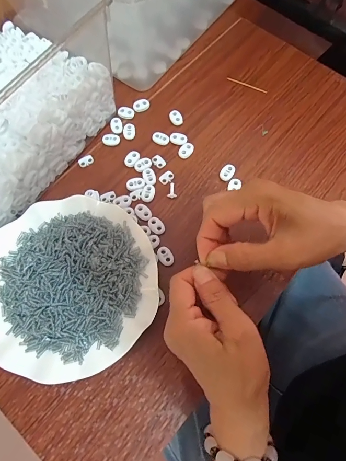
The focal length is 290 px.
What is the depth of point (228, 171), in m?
0.36
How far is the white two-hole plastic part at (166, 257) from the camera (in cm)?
33.3
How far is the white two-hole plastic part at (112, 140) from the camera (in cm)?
38.7
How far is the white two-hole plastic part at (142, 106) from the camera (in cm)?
40.3
